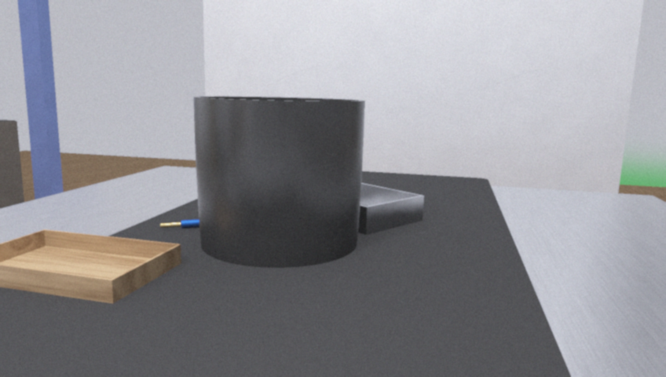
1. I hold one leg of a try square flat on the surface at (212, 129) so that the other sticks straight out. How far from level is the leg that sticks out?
0°.
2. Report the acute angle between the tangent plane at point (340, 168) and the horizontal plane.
89°.
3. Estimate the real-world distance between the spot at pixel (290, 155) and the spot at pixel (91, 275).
153mm.
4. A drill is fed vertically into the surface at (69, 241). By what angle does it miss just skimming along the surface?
0°.
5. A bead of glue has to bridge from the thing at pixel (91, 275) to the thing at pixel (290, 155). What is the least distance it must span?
23mm.
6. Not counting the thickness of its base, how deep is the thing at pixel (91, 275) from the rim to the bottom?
13mm.
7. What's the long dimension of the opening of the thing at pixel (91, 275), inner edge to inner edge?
115mm.
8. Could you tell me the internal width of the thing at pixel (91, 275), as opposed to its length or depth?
71mm.
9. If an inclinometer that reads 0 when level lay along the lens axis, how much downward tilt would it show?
11°.
